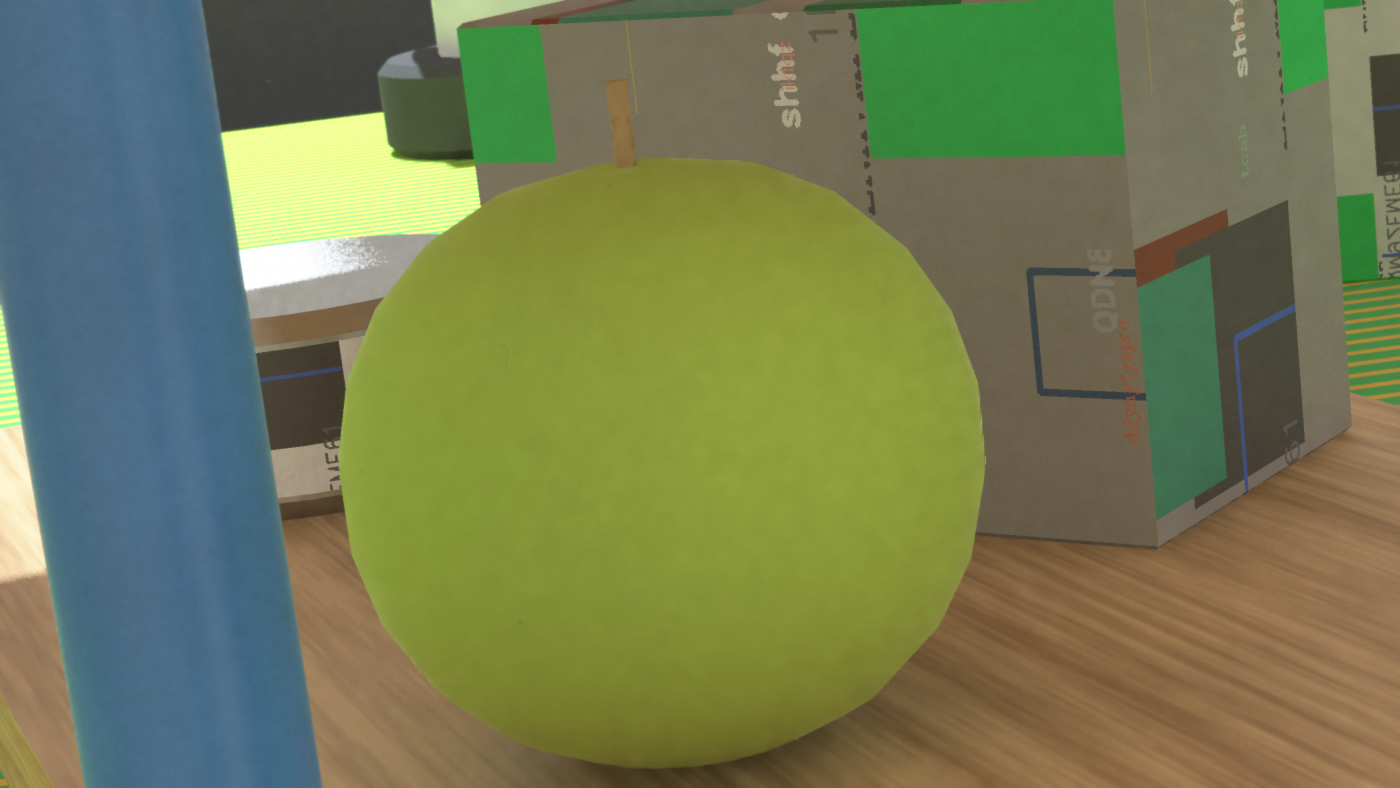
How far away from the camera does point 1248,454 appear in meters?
0.427

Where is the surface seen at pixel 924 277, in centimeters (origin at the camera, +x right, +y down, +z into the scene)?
(2.7, -1.4, 33.7)

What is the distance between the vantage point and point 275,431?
473 mm

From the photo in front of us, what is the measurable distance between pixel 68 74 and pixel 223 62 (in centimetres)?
112.7

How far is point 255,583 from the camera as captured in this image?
0.791 ft

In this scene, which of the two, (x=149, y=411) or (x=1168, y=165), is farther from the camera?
(x=1168, y=165)

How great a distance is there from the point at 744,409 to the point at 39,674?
14.9 cm

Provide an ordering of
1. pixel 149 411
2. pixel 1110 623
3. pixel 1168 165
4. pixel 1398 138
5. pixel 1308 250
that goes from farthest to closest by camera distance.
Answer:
1. pixel 1398 138
2. pixel 1308 250
3. pixel 1168 165
4. pixel 1110 623
5. pixel 149 411

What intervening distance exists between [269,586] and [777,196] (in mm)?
103

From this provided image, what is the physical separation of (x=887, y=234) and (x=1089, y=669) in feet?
0.211

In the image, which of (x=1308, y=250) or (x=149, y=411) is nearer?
(x=149, y=411)

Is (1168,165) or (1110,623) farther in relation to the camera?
(1168,165)

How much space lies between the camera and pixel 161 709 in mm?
239

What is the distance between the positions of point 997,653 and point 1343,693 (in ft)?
0.159

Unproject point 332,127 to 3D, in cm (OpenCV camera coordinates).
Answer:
(-15.4, -11.1, 118.8)

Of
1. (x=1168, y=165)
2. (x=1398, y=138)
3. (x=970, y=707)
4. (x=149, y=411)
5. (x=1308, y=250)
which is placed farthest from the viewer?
(x=1398, y=138)

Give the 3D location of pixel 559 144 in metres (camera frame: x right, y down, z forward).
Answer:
(-0.022, -0.040, 0.451)

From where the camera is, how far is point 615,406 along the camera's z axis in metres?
0.306

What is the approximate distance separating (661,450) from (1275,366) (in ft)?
0.519

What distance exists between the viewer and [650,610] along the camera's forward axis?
308 mm

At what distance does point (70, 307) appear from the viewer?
0.231 metres

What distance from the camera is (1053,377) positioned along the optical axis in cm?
40.8

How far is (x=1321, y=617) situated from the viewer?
0.368 metres
